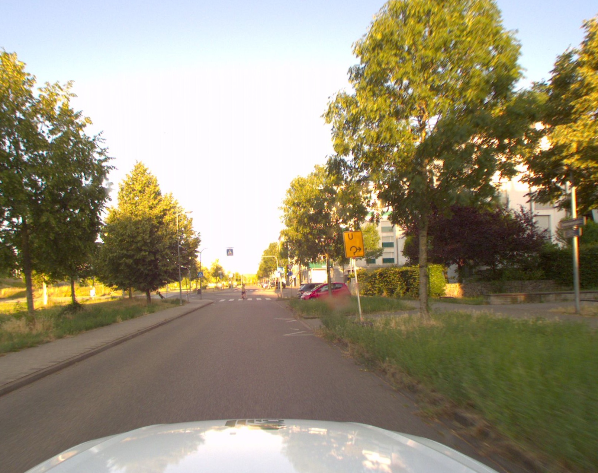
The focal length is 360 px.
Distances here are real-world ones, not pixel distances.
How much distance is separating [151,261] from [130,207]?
4.37m

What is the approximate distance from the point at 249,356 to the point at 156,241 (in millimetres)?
21554

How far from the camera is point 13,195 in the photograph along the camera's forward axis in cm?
888

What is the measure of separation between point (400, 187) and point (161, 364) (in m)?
7.46

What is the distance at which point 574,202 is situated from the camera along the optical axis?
15.2m

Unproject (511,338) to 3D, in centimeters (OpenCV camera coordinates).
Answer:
(353, 173, 649)

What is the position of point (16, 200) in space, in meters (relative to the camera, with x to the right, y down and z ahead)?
(-8.77, -1.13, 10.32)

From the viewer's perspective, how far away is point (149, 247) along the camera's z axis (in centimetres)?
2613

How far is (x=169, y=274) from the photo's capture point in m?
26.7

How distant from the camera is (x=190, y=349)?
26.2ft

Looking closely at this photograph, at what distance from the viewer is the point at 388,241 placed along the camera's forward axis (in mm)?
68451

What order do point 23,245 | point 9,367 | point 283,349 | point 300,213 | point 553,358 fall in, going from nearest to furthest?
point 553,358 → point 9,367 → point 283,349 → point 23,245 → point 300,213

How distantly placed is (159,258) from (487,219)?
21.6 meters

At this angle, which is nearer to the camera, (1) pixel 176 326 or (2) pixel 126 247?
(1) pixel 176 326

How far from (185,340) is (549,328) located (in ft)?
28.2

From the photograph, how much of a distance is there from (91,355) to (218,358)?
3.27 metres

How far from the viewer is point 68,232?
34.6ft

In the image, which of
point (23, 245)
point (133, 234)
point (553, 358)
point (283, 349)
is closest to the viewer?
point (553, 358)

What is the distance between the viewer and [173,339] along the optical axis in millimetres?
9592

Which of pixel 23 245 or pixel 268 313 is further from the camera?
pixel 268 313

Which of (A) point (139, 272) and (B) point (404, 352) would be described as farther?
(A) point (139, 272)

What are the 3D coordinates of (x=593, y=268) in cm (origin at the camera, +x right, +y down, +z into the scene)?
(1694, 202, 2360)

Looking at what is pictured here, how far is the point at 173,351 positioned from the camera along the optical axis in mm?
7924
